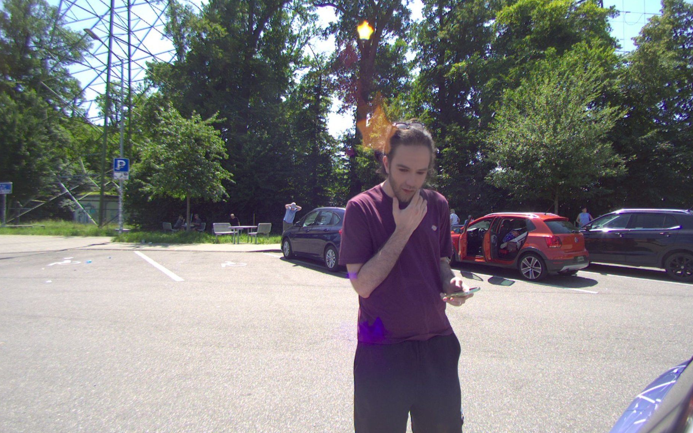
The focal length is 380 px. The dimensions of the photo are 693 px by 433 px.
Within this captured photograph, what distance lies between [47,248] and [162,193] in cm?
567

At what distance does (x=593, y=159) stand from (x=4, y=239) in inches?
1015

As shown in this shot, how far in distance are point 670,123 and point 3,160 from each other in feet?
141

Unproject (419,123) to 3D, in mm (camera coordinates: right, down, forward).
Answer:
(271, -333, 1389)

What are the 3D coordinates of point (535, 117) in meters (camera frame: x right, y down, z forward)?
(8.81, -4.44, 17.36)

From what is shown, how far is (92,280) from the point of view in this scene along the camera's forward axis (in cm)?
785

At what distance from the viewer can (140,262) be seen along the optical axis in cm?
1059

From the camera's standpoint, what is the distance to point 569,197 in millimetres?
20843

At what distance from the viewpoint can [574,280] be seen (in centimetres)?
813

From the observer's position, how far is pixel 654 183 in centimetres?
2023

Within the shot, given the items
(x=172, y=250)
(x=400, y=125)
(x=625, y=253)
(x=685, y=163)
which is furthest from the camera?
(x=685, y=163)

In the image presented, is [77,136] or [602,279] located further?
[77,136]

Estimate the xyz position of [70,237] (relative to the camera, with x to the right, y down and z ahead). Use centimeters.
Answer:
(-1362, 99, 1863)

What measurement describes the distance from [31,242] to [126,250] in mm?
5528

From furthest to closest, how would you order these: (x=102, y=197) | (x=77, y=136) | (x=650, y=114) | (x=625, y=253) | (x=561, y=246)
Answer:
(x=77, y=136)
(x=102, y=197)
(x=650, y=114)
(x=625, y=253)
(x=561, y=246)

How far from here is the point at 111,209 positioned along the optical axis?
3811cm

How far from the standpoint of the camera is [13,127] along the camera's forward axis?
26.3 meters

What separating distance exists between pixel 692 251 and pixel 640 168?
1441 cm

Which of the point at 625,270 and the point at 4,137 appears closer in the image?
the point at 625,270

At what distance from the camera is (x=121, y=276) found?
8296 mm

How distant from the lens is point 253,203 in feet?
100

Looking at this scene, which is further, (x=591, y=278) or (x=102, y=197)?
(x=102, y=197)

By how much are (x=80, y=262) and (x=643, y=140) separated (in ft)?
85.6
